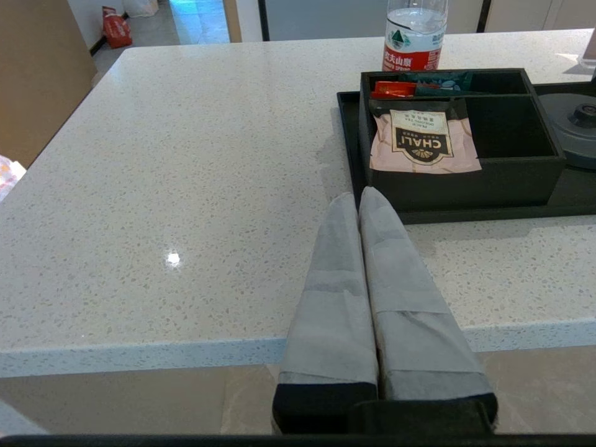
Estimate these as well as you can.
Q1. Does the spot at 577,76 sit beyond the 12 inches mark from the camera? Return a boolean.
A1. true

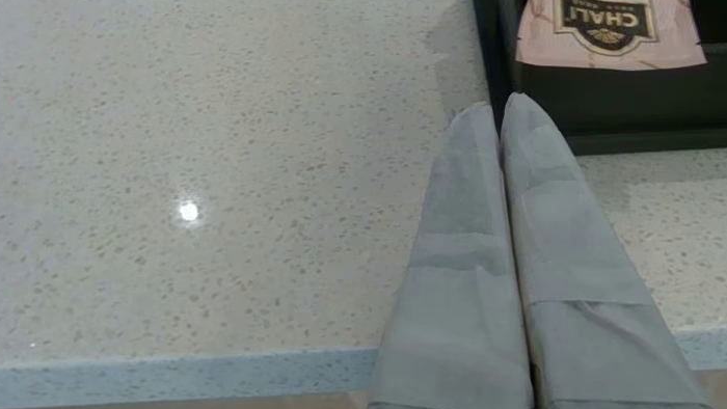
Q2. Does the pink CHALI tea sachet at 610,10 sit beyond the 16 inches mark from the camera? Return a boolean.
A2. false

